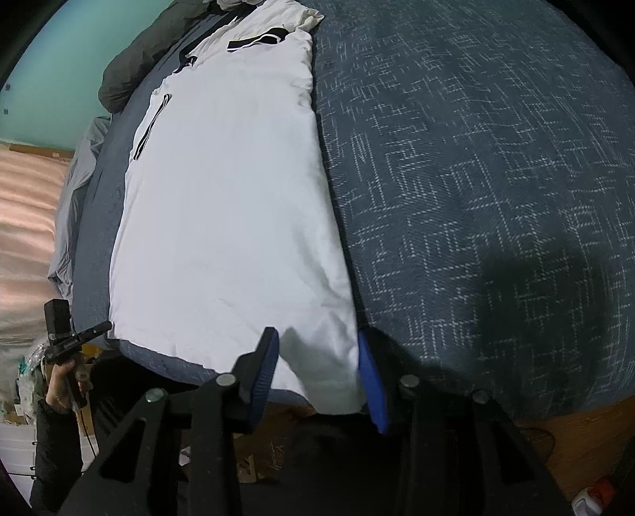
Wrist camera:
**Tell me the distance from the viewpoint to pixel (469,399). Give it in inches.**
Measured from the camera, pixel (469,399) is 2.5 in away.

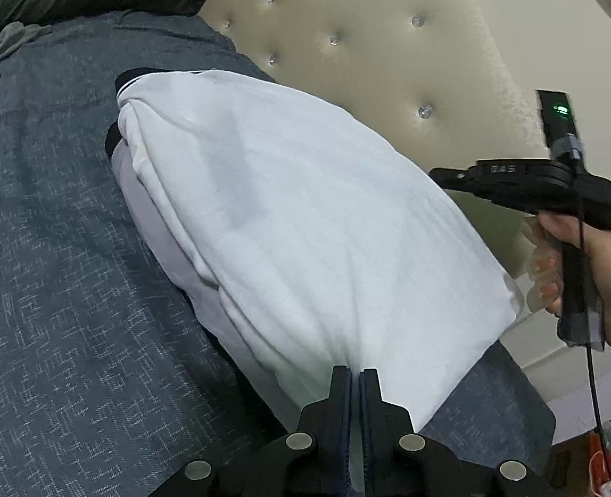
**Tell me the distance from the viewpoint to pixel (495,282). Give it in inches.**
Measured from the camera, pixel (495,282) is 8.6 in away.

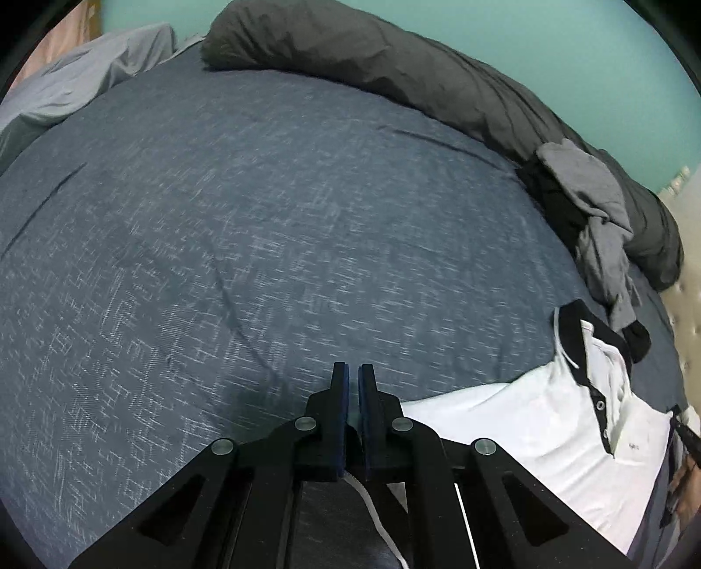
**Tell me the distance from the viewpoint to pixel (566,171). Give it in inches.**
Measured from the camera, pixel (566,171) is 14.7 in away.

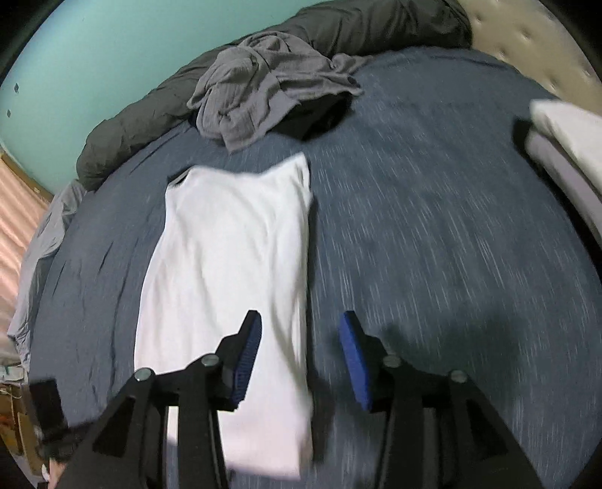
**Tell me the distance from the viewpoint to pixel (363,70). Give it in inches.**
Measured from the camera, pixel (363,70) is 17.0 in away.

